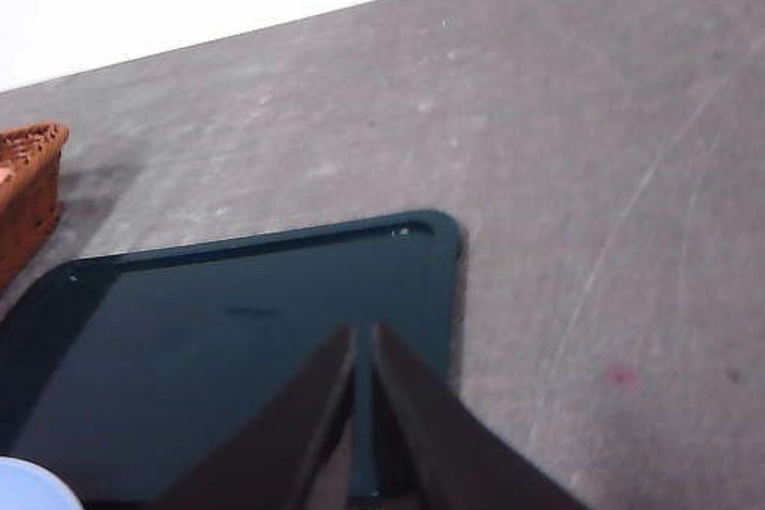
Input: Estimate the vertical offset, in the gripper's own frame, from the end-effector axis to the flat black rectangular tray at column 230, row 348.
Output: Down: 118 millimeters.
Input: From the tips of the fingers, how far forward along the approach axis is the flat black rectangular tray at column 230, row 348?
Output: ~166 millimeters.
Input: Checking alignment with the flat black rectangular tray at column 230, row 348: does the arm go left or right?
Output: Left.
